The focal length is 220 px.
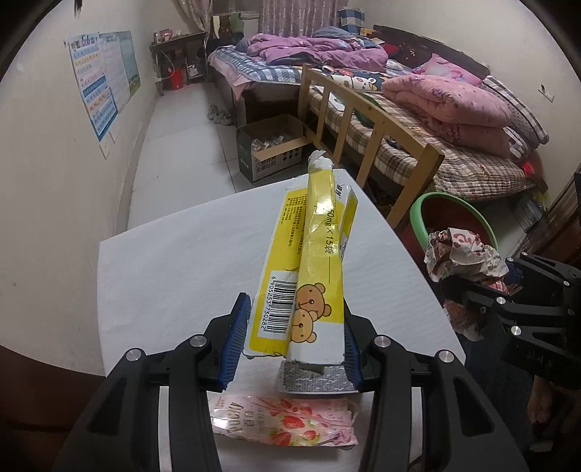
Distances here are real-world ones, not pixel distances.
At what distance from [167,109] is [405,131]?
2.161 metres

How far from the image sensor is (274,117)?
96.6cm

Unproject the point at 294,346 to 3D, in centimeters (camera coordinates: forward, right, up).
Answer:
(7.5, 0.1, -3.6)

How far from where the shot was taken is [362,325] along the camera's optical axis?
0.292 ft

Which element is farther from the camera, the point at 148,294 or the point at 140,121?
the point at 140,121

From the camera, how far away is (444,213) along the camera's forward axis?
17.82 inches

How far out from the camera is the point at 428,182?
465 millimetres

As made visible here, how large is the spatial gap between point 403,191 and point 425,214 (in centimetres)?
11.6

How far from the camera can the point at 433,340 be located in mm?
275

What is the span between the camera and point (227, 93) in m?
1.290

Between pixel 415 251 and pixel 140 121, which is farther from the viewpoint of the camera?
pixel 140 121

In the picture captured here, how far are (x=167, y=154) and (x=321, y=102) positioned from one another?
40.04 inches

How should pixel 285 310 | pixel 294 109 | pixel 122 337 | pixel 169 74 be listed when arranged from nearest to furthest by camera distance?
pixel 285 310, pixel 122 337, pixel 294 109, pixel 169 74

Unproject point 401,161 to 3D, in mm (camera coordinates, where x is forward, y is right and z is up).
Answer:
(540, 309, 236)

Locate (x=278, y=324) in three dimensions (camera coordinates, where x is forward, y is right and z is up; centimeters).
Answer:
(9.4, -0.5, -3.5)

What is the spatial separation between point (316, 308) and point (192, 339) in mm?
51

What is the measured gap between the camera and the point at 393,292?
31.8cm

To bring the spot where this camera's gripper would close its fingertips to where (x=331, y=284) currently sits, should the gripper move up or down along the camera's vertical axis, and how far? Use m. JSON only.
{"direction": "up", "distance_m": 0.019}

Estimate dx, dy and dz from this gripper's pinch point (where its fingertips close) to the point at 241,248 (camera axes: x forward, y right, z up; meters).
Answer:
(0.215, -0.077, 0.029)

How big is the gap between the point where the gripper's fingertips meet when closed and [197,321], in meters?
0.209

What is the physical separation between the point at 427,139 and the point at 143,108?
2.090 meters

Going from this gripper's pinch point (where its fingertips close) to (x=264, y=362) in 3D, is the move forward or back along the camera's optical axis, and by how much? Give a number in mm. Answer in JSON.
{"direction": "forward", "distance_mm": 126}

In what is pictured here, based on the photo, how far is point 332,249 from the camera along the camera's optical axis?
96 millimetres

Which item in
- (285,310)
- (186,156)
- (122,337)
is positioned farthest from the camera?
(186,156)

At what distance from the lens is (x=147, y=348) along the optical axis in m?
0.246

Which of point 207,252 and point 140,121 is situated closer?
point 207,252

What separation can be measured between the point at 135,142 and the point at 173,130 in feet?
1.084
